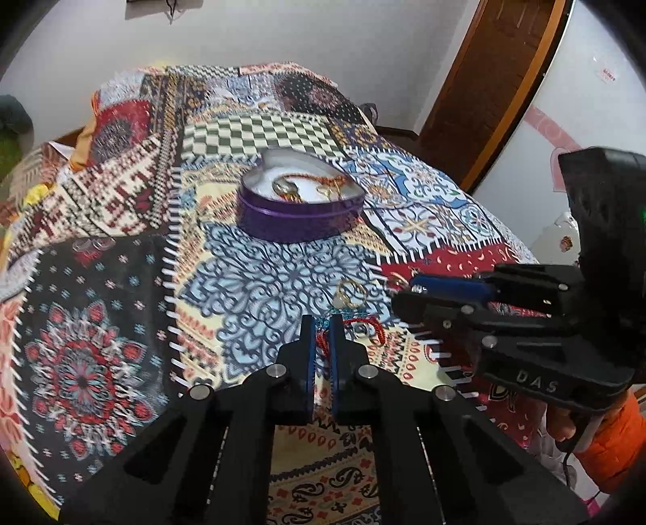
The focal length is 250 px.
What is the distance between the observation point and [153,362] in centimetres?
11.1

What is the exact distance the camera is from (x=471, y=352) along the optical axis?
93mm

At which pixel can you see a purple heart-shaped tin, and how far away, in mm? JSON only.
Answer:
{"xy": [299, 218], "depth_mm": 164}

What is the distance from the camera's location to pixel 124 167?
188 mm

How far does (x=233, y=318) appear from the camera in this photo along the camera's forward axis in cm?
12.7

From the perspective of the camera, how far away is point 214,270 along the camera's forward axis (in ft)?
0.457

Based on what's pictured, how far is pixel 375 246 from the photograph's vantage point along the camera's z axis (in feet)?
0.645

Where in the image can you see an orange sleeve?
(606, 440)

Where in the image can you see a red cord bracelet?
(371, 321)

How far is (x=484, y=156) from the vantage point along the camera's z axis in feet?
3.152

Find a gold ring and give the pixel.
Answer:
[351, 293]

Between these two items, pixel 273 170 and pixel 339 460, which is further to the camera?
pixel 273 170

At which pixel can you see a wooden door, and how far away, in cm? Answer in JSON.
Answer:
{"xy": [485, 89], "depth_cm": 121.4}

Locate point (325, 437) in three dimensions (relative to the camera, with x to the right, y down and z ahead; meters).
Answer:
(0.001, 0.084, 0.097)

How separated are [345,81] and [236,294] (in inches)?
70.04

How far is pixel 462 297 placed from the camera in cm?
13.6

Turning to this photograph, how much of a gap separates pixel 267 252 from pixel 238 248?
0.064 ft

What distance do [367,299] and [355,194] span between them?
0.093 meters

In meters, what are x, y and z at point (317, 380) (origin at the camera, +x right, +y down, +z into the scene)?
(-0.003, 0.061, 0.116)

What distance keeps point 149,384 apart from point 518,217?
1.329 m

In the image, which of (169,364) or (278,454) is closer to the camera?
(278,454)

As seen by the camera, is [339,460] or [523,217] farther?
[523,217]
